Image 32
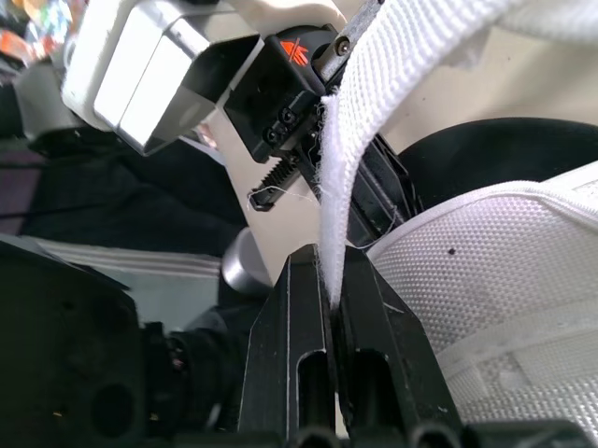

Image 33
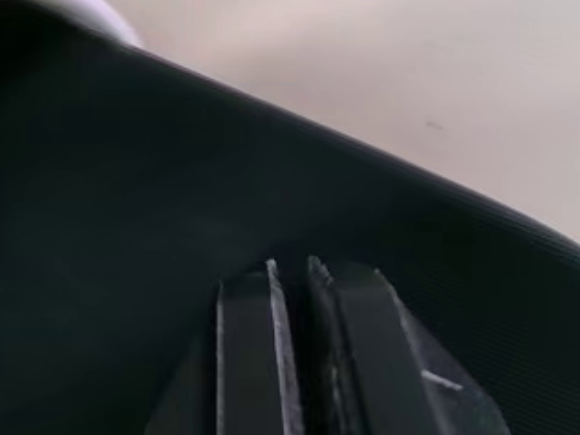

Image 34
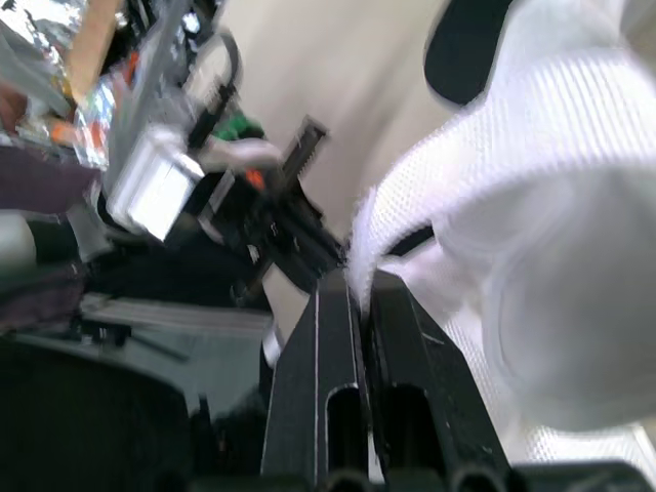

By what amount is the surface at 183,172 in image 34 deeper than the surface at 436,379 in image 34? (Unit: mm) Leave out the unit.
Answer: 101
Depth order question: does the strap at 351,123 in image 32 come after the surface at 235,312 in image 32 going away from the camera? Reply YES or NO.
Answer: NO.
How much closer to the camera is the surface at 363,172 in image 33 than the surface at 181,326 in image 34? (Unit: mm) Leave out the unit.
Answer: 694
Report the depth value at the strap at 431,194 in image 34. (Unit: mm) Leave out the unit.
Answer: 66
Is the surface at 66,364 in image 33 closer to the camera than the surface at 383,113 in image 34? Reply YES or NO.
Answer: YES.
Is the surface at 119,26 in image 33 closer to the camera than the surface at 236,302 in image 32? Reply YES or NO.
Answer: YES.
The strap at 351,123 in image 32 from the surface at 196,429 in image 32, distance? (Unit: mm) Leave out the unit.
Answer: 286
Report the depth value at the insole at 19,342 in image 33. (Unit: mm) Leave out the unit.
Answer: 99
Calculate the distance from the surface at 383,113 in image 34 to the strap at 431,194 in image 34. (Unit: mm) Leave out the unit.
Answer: 236
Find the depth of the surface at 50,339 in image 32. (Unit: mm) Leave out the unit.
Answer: 212
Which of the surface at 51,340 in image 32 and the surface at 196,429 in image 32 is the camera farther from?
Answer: surface at 196,429 in image 32
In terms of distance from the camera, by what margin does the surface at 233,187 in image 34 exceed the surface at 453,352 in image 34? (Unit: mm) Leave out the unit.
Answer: 140
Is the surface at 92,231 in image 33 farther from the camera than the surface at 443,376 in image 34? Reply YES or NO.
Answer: YES.
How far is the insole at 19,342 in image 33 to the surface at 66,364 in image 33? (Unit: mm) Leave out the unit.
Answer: 8
